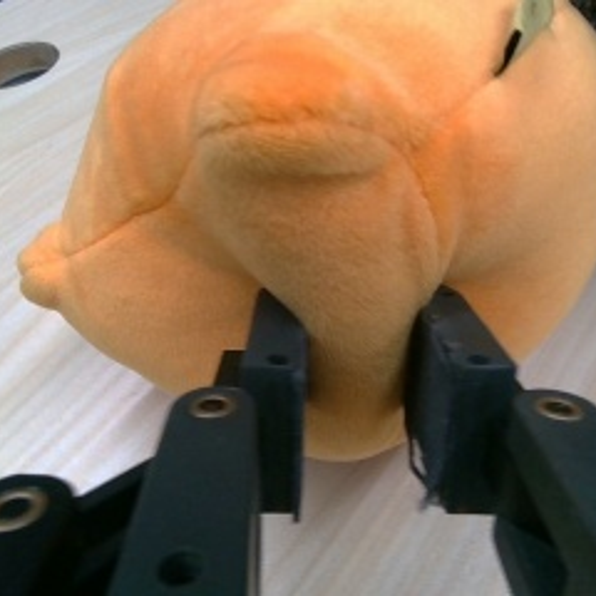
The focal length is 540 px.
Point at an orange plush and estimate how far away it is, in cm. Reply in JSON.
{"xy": [351, 155], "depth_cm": 7.8}
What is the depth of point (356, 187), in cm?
8.1
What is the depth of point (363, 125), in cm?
7.8
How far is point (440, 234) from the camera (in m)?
0.089
